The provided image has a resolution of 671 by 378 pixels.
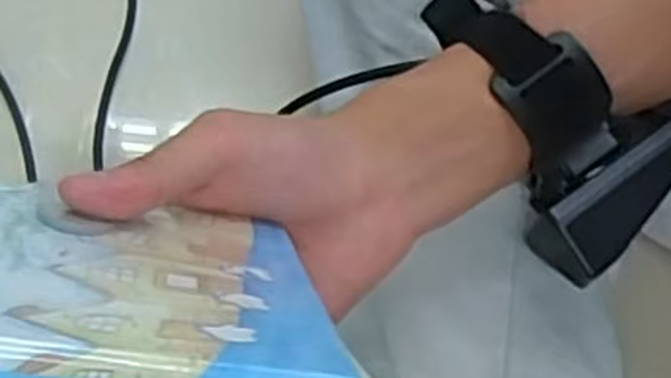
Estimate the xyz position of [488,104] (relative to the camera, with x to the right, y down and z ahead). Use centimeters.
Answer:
(5.5, -3.1, 35.6)

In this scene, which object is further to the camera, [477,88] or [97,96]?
[97,96]

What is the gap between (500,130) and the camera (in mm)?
358

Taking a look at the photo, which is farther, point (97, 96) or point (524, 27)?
point (97, 96)

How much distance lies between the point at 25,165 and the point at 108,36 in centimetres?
8.6

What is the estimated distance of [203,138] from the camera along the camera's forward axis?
0.31 metres

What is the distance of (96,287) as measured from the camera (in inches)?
10.10

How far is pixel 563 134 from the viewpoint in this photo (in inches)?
14.73

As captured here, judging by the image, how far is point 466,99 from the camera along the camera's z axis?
0.36 metres

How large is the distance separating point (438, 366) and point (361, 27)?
15.3 cm

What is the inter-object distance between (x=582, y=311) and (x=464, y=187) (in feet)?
0.30

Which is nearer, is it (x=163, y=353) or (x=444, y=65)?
(x=163, y=353)

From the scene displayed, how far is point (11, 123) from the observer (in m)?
0.53

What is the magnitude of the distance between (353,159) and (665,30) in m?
0.13

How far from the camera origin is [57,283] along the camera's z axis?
0.25 metres

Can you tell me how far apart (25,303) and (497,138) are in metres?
0.19

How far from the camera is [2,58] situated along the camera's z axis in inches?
21.22

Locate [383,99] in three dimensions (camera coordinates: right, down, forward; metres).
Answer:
(0.017, -0.032, 0.351)

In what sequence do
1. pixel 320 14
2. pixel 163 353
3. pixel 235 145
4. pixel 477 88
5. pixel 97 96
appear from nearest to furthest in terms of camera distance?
1. pixel 163 353
2. pixel 235 145
3. pixel 477 88
4. pixel 320 14
5. pixel 97 96

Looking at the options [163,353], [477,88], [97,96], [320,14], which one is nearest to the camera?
[163,353]

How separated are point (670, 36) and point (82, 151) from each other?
0.31 metres

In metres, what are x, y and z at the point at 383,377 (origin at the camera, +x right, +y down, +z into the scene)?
(0.021, 0.083, 0.443)

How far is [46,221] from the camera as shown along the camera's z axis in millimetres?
288
